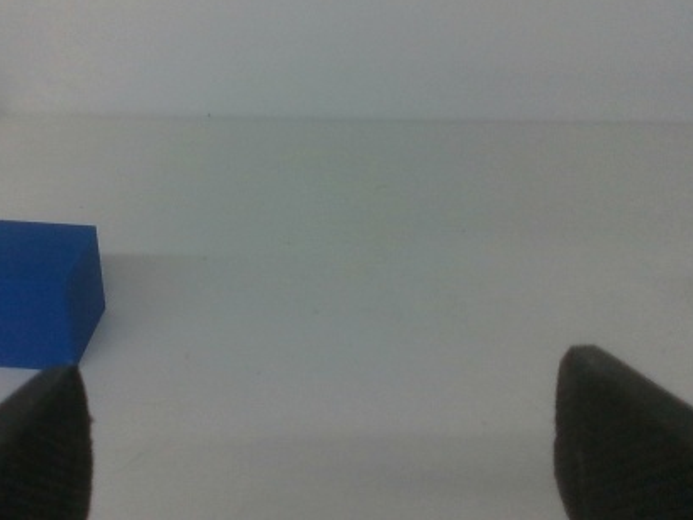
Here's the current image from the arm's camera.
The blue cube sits 26cm from the gripper's fingertips.
